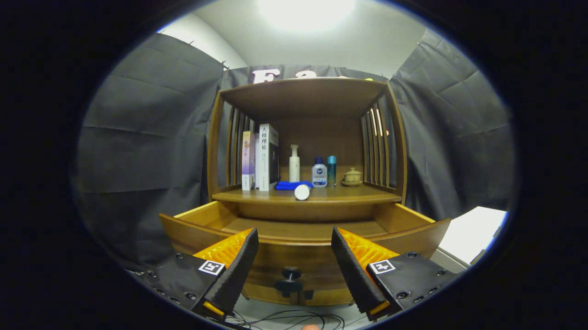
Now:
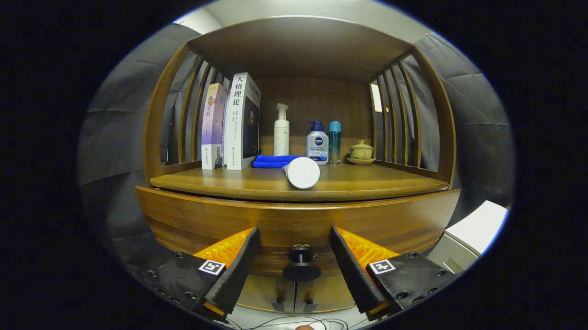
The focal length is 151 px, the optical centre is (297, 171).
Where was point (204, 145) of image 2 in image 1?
[244, 175]
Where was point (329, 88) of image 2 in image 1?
[329, 126]
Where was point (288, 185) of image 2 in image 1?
[294, 199]
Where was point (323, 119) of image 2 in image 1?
[324, 153]
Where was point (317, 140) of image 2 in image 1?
[318, 170]
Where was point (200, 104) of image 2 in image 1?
[237, 143]
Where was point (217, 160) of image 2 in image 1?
[252, 184]
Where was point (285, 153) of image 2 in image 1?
[297, 180]
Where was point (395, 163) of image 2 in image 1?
[375, 184]
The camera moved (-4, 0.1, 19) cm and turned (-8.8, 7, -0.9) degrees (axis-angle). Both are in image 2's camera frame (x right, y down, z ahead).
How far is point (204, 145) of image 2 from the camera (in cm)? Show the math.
Same point in image 1: (244, 175)
Lens distortion: too large to triangulate
Depth: about 27.8 cm
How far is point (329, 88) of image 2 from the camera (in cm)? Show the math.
Same point in image 1: (329, 126)
Lens distortion: too large to triangulate
Depth: about 46.9 cm
